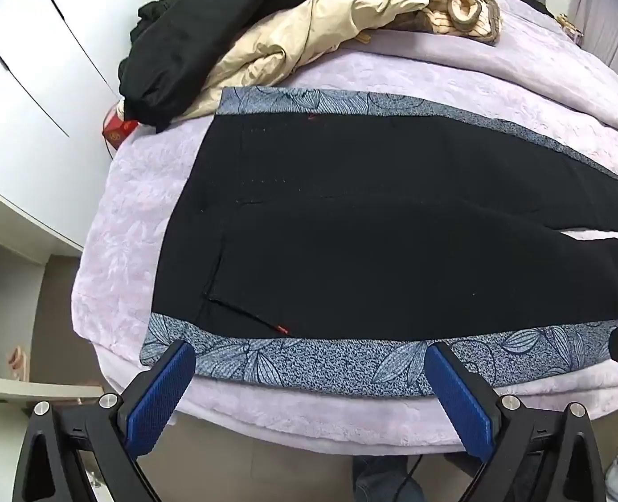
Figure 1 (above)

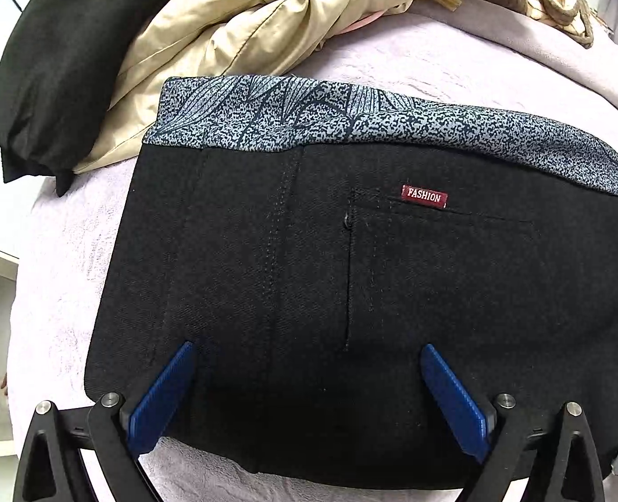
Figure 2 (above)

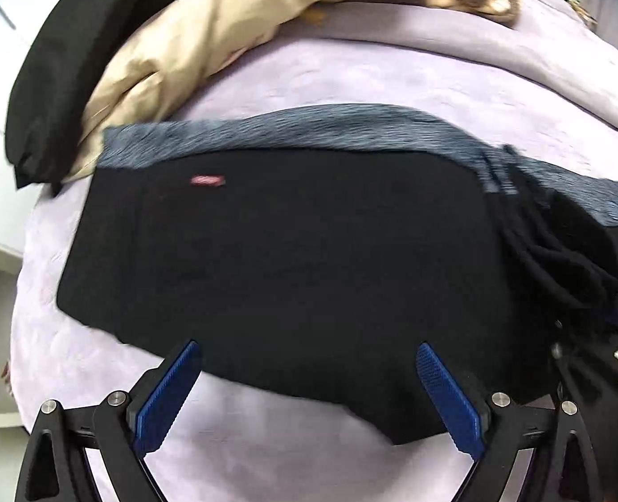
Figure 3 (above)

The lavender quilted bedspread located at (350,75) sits 0.24 m from the camera.
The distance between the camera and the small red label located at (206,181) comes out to 0.20 m.
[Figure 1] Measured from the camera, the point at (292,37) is 0.32 m away.
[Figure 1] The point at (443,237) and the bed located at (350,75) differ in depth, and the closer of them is the point at (443,237).
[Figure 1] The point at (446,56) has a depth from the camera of 0.38 m.
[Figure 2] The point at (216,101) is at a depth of 0.15 m.
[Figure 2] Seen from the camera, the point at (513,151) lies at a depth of 0.12 m.
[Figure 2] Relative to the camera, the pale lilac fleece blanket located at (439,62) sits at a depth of 0.16 m.
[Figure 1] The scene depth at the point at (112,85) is 0.93 m.
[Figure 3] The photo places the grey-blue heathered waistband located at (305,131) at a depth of 0.20 m.
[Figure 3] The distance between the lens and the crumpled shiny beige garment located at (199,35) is 0.20 m.
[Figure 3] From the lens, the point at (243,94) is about 0.24 m away.
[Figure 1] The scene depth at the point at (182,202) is 0.31 m.
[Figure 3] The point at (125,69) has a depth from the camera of 0.19 m.
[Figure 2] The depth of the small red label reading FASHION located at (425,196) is 0.12 m.
